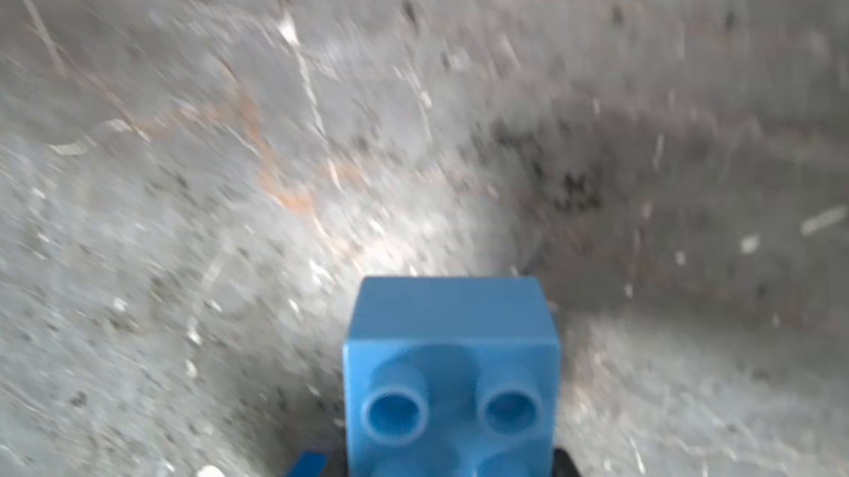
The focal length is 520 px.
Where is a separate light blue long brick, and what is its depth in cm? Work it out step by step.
Pixel: (451, 360)
Edge pixels: (348, 457), (551, 457)
Size in pixels = 551 - 348 = 203 px
Actual size ≈ 3.2 cm
Depth = focal length · actual size / size in pixels = 520 · 3.2 / 203 = 8.2 cm
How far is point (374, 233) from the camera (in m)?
0.13
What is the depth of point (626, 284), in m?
0.11
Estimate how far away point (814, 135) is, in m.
0.09
